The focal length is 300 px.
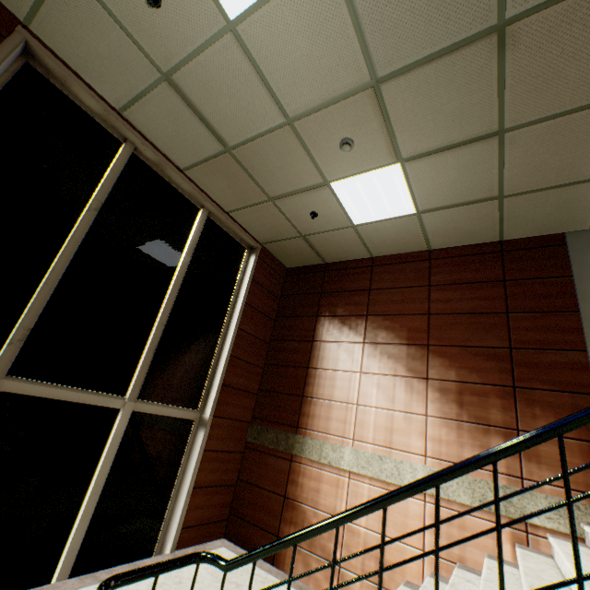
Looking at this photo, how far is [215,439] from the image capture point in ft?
15.6

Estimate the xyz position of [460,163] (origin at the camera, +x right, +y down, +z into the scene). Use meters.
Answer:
(1.94, -1.54, 3.47)

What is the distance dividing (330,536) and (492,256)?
4651 millimetres

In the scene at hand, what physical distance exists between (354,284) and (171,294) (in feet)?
10.5

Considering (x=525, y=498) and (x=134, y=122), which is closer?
(x=525, y=498)

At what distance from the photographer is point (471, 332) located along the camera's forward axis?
4.20 m

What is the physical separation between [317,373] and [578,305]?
12.1ft

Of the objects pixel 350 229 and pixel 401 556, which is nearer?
pixel 401 556

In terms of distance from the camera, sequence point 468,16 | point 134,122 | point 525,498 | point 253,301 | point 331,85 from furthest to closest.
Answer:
1. point 253,301
2. point 134,122
3. point 525,498
4. point 331,85
5. point 468,16

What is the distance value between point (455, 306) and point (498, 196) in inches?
62.8

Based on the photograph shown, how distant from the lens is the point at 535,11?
221cm

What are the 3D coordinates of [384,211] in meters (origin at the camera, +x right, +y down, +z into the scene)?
(1.35, -1.25, 4.44)

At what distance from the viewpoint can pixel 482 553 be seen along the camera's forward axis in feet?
10.5

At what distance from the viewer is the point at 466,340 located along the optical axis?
4188 millimetres

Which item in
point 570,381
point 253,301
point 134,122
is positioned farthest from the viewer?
point 253,301

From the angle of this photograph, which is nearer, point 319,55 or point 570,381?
point 319,55

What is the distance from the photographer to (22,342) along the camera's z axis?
296cm

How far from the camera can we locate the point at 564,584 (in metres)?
1.25

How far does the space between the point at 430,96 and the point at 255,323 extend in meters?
4.32

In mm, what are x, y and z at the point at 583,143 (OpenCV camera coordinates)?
(2920, -1537, 2990)

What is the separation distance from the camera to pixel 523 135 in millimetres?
3031

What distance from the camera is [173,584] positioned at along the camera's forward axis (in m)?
3.34

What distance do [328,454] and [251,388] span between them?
182 cm
